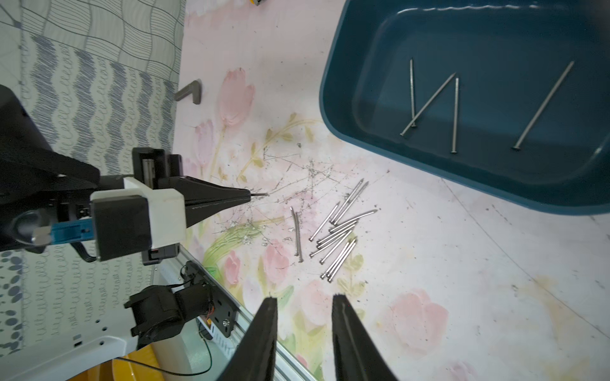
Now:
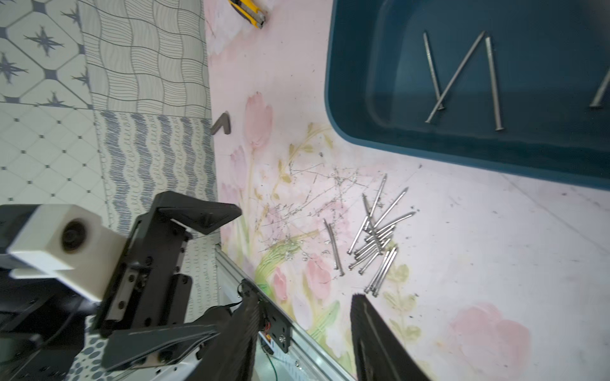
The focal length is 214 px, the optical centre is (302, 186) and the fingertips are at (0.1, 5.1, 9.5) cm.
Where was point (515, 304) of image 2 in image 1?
[441, 291]
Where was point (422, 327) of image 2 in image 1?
[366, 309]
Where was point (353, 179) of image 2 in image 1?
[326, 174]
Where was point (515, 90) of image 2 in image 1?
[469, 125]
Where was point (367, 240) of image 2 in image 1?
[331, 231]
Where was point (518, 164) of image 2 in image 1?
[467, 178]
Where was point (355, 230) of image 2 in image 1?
[321, 221]
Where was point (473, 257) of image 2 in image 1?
[417, 252]
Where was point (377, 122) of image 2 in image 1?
[359, 126]
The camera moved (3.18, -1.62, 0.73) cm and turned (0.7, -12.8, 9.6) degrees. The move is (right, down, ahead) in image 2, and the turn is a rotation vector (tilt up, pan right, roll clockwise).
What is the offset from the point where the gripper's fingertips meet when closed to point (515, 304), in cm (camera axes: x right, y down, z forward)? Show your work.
Same point in image 1: (441, 291)
Lens distortion: small
With the camera's turn undone = (441, 291) rotated by (-0.7, 12.8, -9.6) degrees = (544, 283)
Parallax in x = 544 - 515 = 29 px
Pixels from centre = 544 - 302 = 242 px
Depth = (focal length * move right - pixels from centre * move ahead) / parallax = (214 * 3.18 - 242 * 0.73) / 29 = (680.52 - 176.66) / 29 = 503.86 / 29 = 17.4 cm
Right of the camera: about 17.4 cm
Down from the camera: about 9.0 cm
From the fingertips = (right, down, depth) - fingertips = (17.4, 9.0, 17.4) - (0.1, 5.1, 9.5) = (17.3, 3.9, 7.9) cm
Between the fingers? no
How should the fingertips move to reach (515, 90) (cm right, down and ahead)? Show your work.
Same point in image 1: (469, 125)
Lens distortion: small
With the camera's turn undone = (469, 125) rotated by (-0.7, 12.8, -9.6) degrees = (546, 76)
Parallax in x = 546 - 515 = 31 px
Pixels from centre = 546 - 302 = 244 px
Depth = (focal length * move right - pixels from centre * move ahead) / parallax = (214 * 3.18 - 244 * 0.73) / 31 = (680.52 - 178.12) / 31 = 502.4 / 31 = 16.2 cm
Right of the camera: about 16.3 cm
Down from the camera: about -6.8 cm
From the fingertips = (right, down, depth) - fingertips = (16.3, -6.8, 16.2) - (0.1, 5.1, 9.5) = (16.2, -11.9, 6.7) cm
Between the fingers? no
